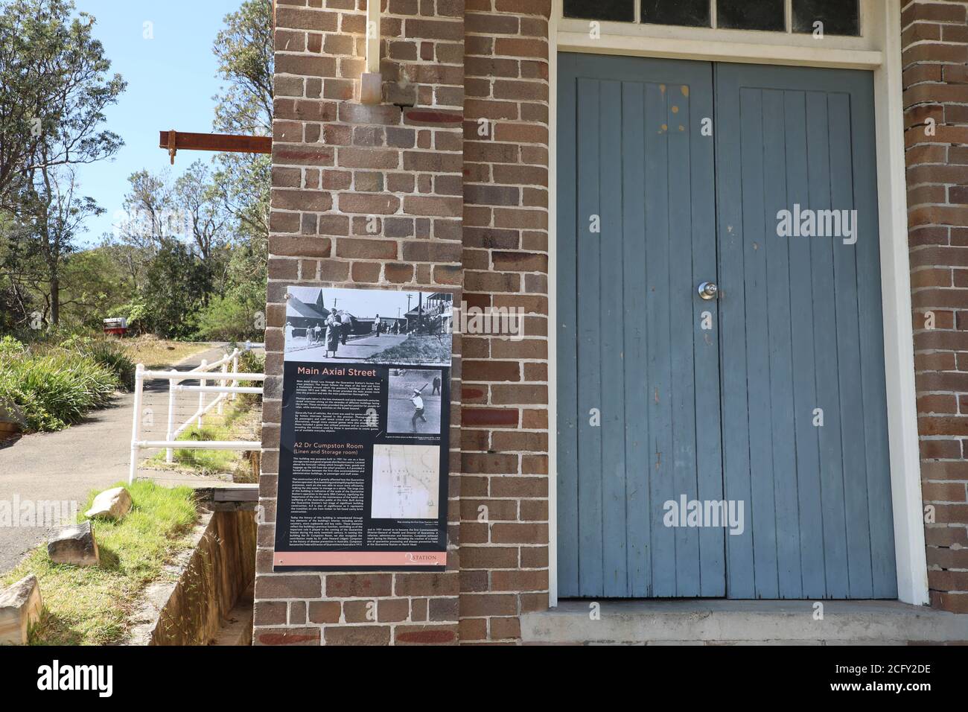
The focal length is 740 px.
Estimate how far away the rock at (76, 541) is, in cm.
470.3
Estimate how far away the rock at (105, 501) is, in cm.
552.0
